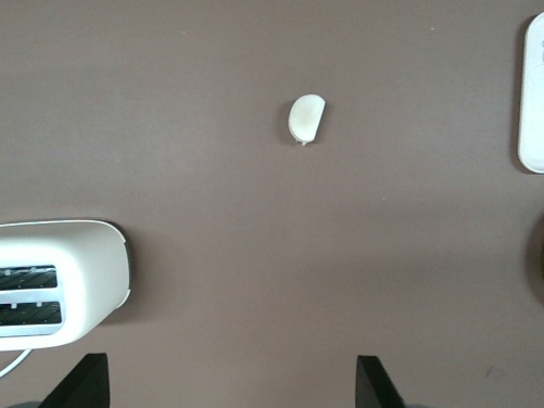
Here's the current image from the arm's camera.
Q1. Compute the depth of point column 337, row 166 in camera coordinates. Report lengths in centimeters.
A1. 61.1 centimeters

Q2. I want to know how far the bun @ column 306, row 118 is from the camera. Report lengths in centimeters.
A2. 58.1 centimeters

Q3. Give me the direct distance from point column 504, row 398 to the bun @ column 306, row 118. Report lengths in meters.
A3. 0.525 meters

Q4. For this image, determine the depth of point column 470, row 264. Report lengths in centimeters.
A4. 62.7 centimeters

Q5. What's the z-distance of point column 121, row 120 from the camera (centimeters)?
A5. 59.7 centimeters

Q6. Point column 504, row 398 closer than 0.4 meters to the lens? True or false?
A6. False

